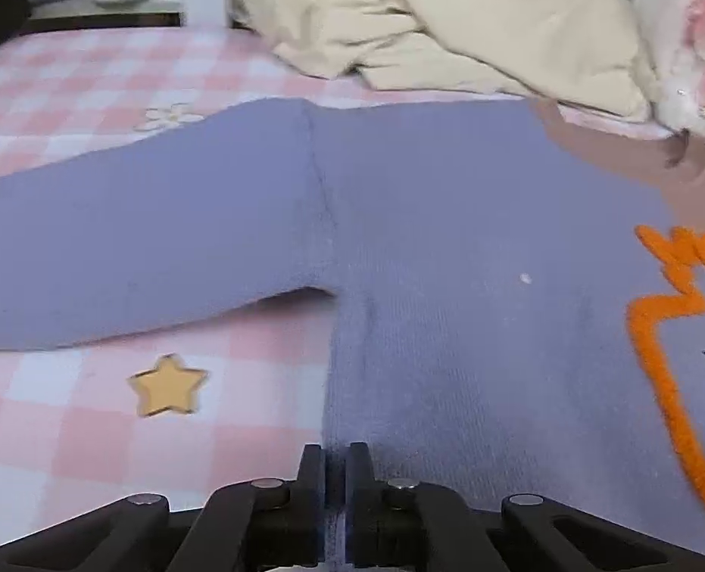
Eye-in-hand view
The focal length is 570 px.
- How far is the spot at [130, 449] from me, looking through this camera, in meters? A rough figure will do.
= 0.16
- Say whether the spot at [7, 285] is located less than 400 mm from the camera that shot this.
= yes
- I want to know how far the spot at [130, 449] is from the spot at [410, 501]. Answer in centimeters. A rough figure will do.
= 10
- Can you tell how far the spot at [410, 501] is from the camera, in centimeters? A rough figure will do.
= 10
